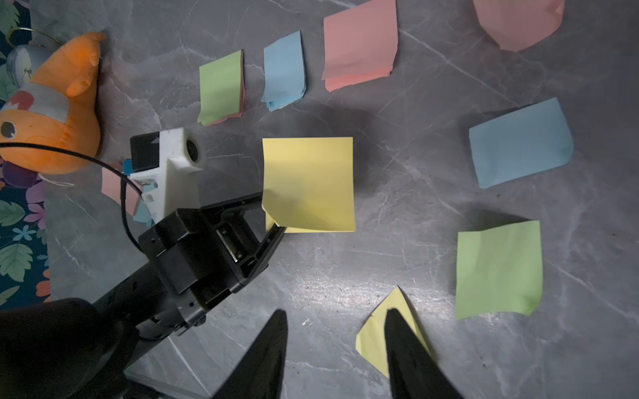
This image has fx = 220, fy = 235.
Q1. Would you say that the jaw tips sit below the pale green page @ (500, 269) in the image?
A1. Yes.

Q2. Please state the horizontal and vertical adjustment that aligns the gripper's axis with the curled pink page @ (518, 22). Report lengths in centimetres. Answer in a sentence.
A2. The alignment correction needed for the curled pink page @ (518, 22) in the tool frame is 15.4 centimetres to the right and 12.4 centimetres up.

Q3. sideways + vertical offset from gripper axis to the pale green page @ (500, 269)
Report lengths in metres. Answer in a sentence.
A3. The alignment correction needed for the pale green page @ (500, 269) in the end effector's frame is 0.145 metres to the right and 0.052 metres down.

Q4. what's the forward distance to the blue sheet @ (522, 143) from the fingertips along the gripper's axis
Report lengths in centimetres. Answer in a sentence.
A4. Ignoring sideways offset, the blue sheet @ (522, 143) is ahead of the fingertips along the gripper's axis by 12.0 centimetres.

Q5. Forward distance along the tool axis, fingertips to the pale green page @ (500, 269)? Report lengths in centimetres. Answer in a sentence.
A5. In the gripper's forward direction, the gap from the tips to the pale green page @ (500, 269) measures 8.4 centimetres.

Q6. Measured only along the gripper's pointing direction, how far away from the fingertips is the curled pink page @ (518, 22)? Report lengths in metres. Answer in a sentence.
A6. The approach depth from the fingertips to the curled pink page @ (518, 22) is about 0.164 metres.

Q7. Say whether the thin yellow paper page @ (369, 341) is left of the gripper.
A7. No.

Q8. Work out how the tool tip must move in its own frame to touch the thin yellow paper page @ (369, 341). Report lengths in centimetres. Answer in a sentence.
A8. In the end effector's own frame, reaching the thin yellow paper page @ (369, 341) takes a move of 4.1 centimetres to the right, 14.9 centimetres down and 8.6 centimetres forward.

